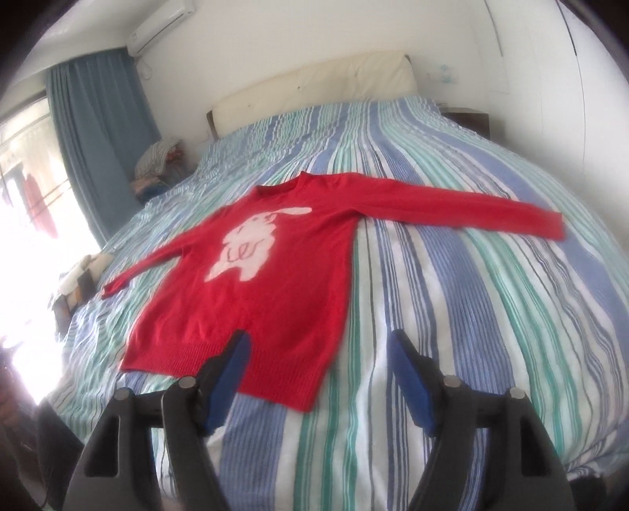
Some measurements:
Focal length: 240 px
### Would the sweater at pixel (275, 271) be farther from the viewpoint than pixel (331, 86)?
A) Yes
B) No
B

### Guess how far pixel (241, 107) is from the lens.
A) 150.5 centimeters
B) 240.4 centimeters
C) 383.9 centimeters
A

### Compared with pixel (235, 186), is the bed at pixel (452, 315) farther from the camera?
A) No
B) Yes
A

### Tell me the distance between the camera and the headboard at pixel (315, 87).
A) 31.8 centimeters
B) 64.8 centimeters
C) 132.3 centimeters
C

### Report the depth value at pixel (515, 350).
A) 14.7 centimeters
B) 22.6 centimeters
A

### What distance separates pixel (333, 193) from the headboard at pixel (315, 87)?
A) 363.6 centimeters
B) 227.1 centimeters
C) 141.8 centimeters
C

